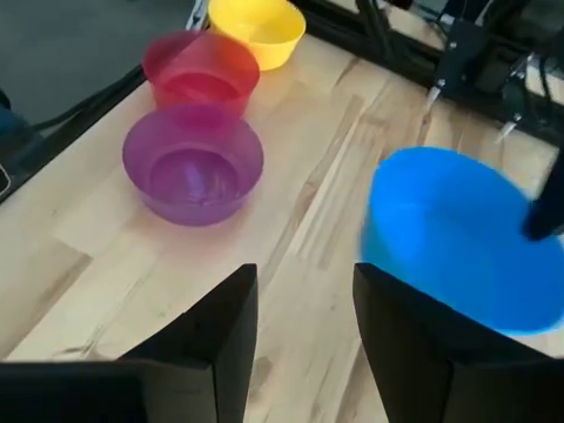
Compute the lateral displacement of the purple bowl located at <193, 148> from the center of the fingertips. Round it. Write numbers in words.
Left: nine centimetres

Compute the lateral displacement of the blue bowl located at <444, 240> from the center of the fingertips. Round it. Write numbers in words.
Right: ten centimetres

